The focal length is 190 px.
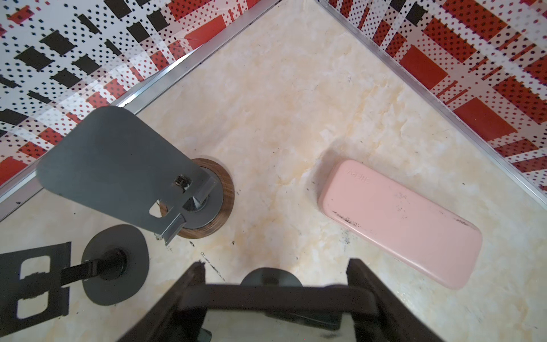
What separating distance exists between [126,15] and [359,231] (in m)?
0.375

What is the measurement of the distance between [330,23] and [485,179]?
293 millimetres

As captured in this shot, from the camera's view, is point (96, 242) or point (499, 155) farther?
point (499, 155)

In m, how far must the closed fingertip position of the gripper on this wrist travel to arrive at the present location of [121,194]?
0.134

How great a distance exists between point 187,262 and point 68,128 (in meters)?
0.269

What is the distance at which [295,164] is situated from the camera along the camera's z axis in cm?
25.2

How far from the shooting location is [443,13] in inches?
9.62

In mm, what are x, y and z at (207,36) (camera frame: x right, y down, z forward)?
(-116, -203, 319)

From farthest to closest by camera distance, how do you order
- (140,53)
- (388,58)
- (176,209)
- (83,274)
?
(388,58) → (140,53) → (83,274) → (176,209)

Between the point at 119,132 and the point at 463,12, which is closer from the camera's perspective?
the point at 119,132

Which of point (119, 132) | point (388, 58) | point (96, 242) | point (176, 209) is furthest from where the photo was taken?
point (388, 58)

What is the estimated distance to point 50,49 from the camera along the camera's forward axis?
0.732ft

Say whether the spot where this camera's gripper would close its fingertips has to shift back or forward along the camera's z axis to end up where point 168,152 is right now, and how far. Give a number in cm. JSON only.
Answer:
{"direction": "forward", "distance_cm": 6.6}

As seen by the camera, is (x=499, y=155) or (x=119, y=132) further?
(x=499, y=155)

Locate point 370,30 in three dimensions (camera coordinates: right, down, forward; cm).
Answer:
(16.5, -22.5, 33.7)

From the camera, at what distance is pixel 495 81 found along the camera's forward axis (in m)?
0.247

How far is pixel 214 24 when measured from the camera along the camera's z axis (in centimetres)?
31.2

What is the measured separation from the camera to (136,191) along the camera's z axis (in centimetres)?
15.4

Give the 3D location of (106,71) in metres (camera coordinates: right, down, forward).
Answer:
(-0.250, -0.130, 0.279)

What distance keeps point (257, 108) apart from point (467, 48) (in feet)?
0.929

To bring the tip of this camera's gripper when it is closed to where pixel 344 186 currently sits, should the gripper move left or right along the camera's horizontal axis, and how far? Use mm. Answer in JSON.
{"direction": "right", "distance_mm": 76}

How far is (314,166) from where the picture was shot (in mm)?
250

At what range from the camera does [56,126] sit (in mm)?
279

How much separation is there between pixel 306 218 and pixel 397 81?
0.733 feet

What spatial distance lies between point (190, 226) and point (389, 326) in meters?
0.220

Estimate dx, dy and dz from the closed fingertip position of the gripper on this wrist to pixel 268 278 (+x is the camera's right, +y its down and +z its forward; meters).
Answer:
(-0.008, 0.072, 0.128)

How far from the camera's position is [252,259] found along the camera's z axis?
0.229 meters
